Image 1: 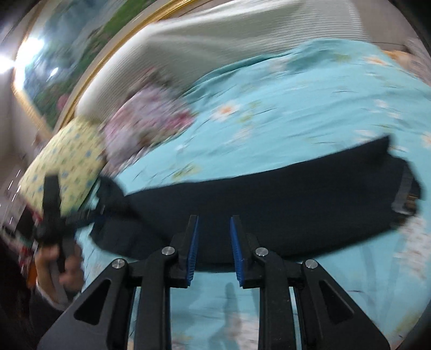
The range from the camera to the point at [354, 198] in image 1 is 0.12 m.
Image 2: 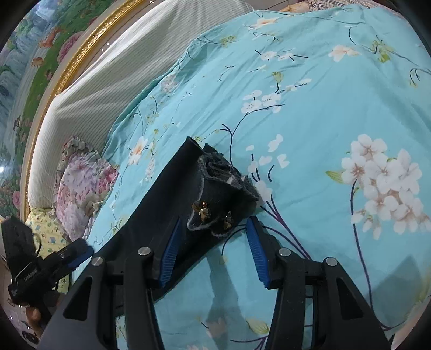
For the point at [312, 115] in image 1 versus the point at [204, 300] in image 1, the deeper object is the point at [312, 115] in image 1.
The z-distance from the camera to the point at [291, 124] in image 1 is 0.27 m.
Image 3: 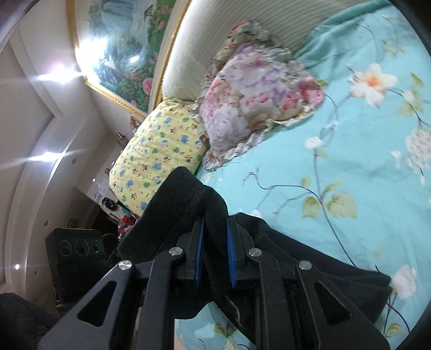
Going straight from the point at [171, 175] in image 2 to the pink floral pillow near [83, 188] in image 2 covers 0.49 m.
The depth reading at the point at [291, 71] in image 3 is 0.29 m.
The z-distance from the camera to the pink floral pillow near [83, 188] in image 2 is 0.44 m.
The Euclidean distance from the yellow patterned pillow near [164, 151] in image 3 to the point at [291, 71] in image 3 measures 0.51 m.
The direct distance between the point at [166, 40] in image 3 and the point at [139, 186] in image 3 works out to 0.71 m.
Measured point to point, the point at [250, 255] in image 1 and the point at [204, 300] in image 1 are 0.13 m apart.
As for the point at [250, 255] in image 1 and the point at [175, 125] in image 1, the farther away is the point at [175, 125] in image 1.
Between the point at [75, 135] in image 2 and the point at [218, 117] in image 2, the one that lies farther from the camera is the point at [75, 135] in image 2.
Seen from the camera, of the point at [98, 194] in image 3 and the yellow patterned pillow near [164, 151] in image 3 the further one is the point at [98, 194] in image 3.
